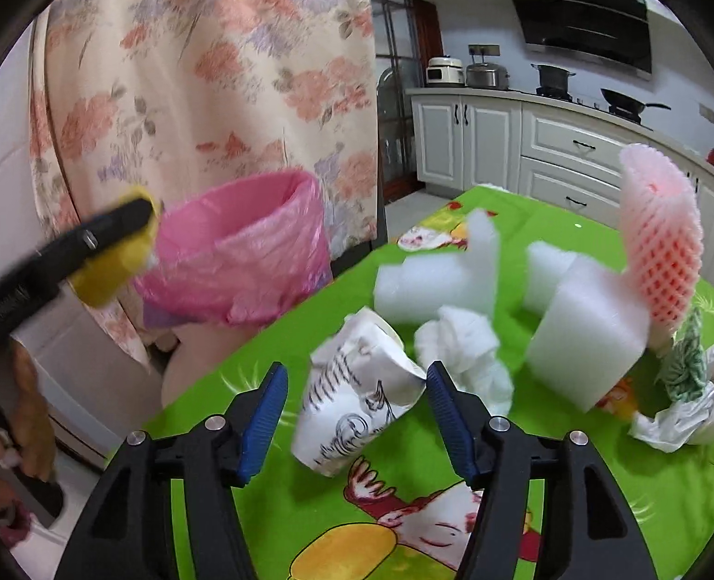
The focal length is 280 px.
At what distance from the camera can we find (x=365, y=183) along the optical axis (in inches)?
25.16

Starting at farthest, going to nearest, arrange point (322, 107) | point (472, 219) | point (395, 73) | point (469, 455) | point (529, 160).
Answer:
point (395, 73), point (529, 160), point (322, 107), point (472, 219), point (469, 455)

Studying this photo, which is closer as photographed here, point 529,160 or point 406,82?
point 529,160

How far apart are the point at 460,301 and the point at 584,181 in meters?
1.56

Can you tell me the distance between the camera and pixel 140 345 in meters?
0.36

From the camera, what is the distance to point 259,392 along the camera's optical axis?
0.09 meters

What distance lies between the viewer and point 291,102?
17.16 inches

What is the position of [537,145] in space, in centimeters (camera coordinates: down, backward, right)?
(-79.8, -117.3, 98.2)

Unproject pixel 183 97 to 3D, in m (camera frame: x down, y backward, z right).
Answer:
(-0.312, -0.313, -0.278)

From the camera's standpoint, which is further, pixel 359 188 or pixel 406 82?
pixel 406 82

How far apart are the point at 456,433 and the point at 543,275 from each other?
150 millimetres

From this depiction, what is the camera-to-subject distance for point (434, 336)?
0.500ft

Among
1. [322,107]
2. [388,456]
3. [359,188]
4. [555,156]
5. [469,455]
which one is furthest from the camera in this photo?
[555,156]

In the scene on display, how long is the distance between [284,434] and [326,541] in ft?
0.24

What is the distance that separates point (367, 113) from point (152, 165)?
1.506 ft

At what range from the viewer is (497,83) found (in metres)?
1.29

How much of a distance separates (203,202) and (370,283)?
0.29m

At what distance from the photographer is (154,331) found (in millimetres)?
389

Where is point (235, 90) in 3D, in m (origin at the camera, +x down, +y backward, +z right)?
(-0.316, -0.335, -0.189)

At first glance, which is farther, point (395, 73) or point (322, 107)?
point (395, 73)

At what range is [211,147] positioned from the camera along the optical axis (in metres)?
0.39

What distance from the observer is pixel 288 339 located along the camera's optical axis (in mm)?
218

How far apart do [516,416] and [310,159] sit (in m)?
0.54
